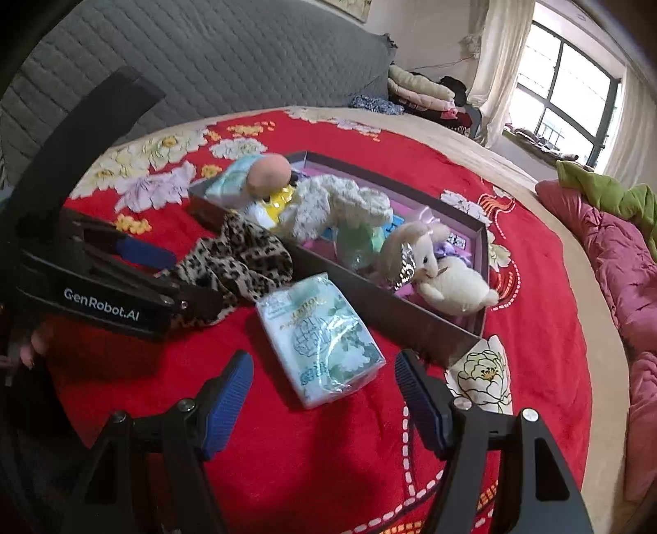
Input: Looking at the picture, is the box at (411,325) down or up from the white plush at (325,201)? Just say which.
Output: down
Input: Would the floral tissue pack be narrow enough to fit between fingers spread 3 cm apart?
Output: no
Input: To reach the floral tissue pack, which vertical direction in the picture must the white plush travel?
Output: down
